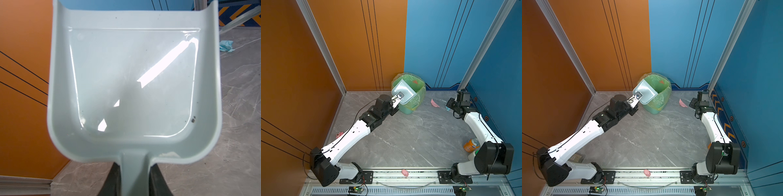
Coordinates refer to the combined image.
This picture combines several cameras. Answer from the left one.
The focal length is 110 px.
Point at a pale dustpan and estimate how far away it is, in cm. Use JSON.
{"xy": [134, 76], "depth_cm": 10.0}
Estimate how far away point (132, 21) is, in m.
0.098
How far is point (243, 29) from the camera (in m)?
0.478
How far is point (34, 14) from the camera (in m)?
0.317
